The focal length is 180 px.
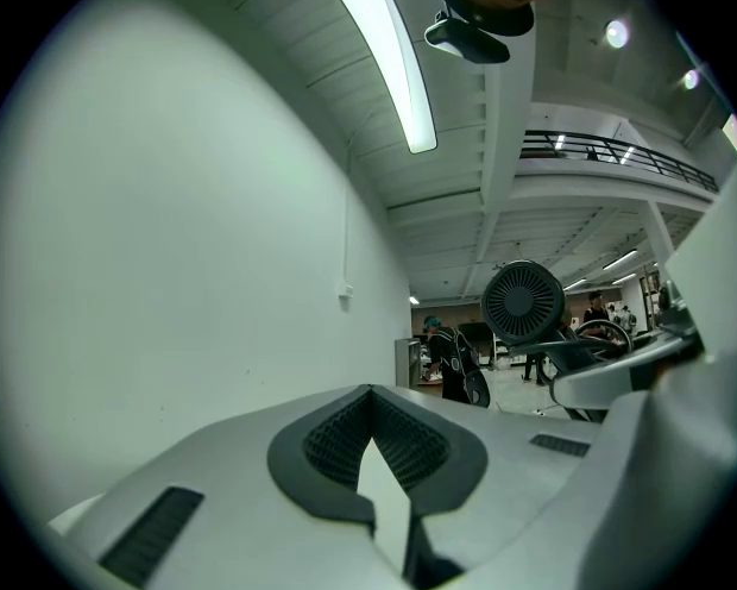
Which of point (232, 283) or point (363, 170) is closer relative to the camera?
point (232, 283)

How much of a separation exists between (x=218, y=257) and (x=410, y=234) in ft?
10.065

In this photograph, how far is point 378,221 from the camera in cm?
184.4

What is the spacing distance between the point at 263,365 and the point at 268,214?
52.9 centimetres

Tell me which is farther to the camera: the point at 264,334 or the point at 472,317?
the point at 472,317

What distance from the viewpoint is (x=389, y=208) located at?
2.364 m

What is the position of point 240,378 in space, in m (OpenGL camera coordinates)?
(-0.376, -0.244, -0.434)

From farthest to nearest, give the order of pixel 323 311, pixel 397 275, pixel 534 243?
pixel 534 243 > pixel 397 275 > pixel 323 311

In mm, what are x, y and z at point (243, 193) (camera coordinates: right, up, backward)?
(-414, 337, -480)

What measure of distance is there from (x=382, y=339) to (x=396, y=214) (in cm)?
172.7

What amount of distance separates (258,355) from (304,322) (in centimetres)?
24.6

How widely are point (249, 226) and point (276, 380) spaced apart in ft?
1.724

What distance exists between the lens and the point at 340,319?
3.215ft

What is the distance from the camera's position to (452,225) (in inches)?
107.85

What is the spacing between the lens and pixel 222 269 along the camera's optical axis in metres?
0.428

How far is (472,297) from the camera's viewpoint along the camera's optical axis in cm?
498.6

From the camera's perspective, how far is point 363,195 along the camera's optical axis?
1.501 meters

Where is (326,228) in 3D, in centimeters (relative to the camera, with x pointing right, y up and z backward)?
(-22.8, 35.7, -92.8)

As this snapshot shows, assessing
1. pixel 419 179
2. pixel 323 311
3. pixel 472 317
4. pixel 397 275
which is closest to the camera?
pixel 323 311

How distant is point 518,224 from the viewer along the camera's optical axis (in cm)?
252.7

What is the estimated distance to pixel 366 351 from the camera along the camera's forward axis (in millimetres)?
1258

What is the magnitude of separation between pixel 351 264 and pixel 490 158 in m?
1.699
